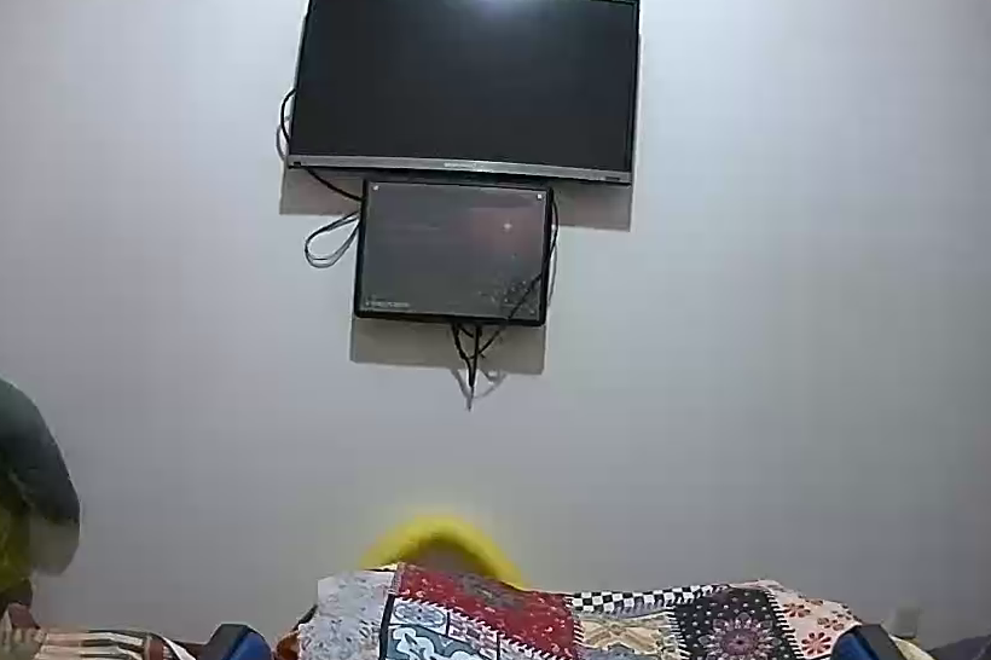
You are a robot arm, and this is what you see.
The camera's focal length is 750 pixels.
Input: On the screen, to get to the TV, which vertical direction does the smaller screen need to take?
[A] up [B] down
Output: A
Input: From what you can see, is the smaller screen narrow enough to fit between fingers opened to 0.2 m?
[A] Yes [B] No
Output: B
